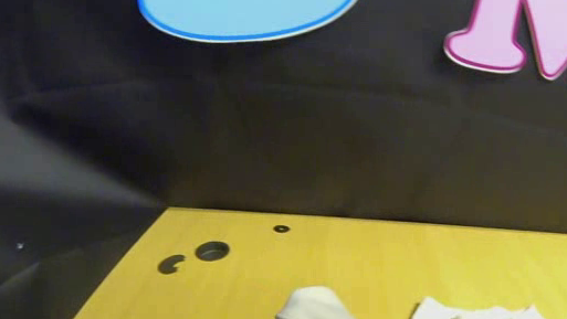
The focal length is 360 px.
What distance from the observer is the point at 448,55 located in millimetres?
409

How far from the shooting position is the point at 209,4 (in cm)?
39.9

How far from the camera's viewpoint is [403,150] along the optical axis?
0.511m

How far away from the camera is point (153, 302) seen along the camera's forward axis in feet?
1.339

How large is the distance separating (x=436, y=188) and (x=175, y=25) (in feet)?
1.566

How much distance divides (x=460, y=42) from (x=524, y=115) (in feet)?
0.520

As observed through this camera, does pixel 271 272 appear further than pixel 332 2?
Yes

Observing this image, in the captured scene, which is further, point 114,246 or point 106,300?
point 114,246

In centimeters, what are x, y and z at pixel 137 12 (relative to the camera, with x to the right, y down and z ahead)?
(-20.4, -23.9, 41.9)

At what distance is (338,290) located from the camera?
42.6cm

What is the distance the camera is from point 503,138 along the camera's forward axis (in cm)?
45.8

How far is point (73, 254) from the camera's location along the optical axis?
1.920ft

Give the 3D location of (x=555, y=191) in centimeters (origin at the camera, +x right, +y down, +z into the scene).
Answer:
(45.8, 3.4, 47.5)

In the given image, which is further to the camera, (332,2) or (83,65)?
(83,65)

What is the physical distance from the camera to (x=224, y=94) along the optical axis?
0.498 metres

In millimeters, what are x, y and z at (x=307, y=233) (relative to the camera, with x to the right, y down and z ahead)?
(40, 140, 577)

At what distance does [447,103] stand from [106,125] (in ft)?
1.676

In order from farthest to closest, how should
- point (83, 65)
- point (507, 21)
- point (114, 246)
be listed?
point (114, 246), point (83, 65), point (507, 21)

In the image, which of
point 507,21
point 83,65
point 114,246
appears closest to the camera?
point 507,21

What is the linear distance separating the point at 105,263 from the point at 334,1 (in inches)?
25.09

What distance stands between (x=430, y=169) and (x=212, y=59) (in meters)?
0.371

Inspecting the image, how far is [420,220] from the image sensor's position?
22.95 inches

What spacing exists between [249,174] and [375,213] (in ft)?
0.751
